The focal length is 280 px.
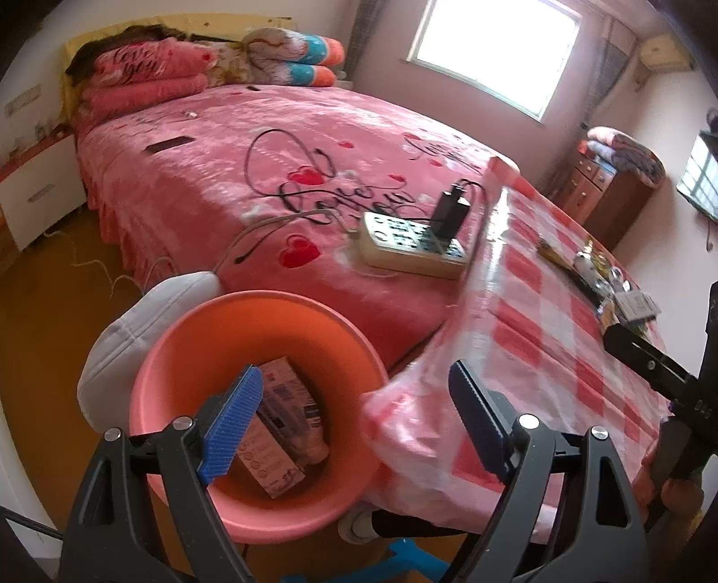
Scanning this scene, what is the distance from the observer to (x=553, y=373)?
0.624 ft

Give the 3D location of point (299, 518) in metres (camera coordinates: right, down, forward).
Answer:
(-0.039, 0.161, 0.145)

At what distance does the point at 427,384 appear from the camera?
0.640 feet

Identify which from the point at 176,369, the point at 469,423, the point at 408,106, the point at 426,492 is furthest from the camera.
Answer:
the point at 408,106

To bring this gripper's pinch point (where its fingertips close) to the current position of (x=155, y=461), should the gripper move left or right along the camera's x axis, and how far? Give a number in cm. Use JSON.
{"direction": "left", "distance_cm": 6.0}

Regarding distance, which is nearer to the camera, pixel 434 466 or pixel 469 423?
pixel 469 423

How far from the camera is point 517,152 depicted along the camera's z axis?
79.06 inches

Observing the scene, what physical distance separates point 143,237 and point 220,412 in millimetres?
577

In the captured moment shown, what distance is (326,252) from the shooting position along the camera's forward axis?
0.350m

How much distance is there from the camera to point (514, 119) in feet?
6.044

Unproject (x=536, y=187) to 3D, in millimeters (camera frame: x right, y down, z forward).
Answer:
(1730, -1013, 2071)

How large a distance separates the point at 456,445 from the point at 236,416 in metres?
0.123

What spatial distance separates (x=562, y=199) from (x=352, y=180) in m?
2.094

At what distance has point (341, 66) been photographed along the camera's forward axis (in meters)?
2.120

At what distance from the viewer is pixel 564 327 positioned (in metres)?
0.235

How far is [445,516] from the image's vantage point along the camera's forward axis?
4.59 inches

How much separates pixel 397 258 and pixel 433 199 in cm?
28.0

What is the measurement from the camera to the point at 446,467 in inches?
5.00

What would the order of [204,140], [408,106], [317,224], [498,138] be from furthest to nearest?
[408,106], [498,138], [204,140], [317,224]

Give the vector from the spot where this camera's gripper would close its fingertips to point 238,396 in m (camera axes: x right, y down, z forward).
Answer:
(-0.042, 0.003, -0.041)

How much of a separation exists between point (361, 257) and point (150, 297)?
0.270 metres

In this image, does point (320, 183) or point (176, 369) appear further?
point (320, 183)

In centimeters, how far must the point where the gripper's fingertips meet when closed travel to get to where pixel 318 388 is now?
22.0

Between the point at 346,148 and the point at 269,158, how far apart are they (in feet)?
0.756

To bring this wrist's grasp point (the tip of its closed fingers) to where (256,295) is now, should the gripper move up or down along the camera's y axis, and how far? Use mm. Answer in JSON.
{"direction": "up", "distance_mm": 32}

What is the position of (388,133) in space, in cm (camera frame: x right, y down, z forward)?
(11.8, -56.3, 85.1)

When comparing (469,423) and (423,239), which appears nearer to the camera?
(469,423)
